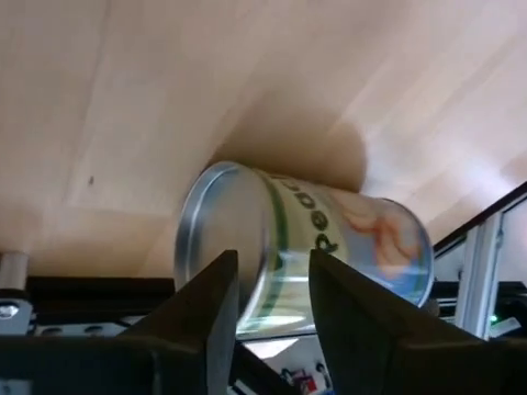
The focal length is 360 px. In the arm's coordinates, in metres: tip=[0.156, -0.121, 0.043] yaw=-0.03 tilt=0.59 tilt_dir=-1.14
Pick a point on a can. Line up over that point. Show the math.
Can: pixel (264, 214)
Going straight down, the gripper lands at: (257, 227)
Offset right in the picture ≈ 0.003 m
Offset up in the picture ≈ 0.001 m
Picture right, in the arm's axes = (cos(yaw), sin(yaw)) = (cos(-0.03), sin(-0.03)) = (1.000, -0.030)
Picture up, in the arm's axes = (-sin(yaw), cos(yaw)) = (0.030, 1.000)
Move = offset right × picture right + offset up × picture up = 0.003 × (1.000, -0.030) + 0.001 × (0.030, 1.000) = (0.003, 0.001) m
Target = tip + move = (0.156, -0.121) + (0.003, 0.001) = (0.159, -0.120) m
Distance to move = √(0.003² + 0.001²) = 0.003 m
Lined up to begin with (within 0.02 m)? 0.003 < 0.02, so yes
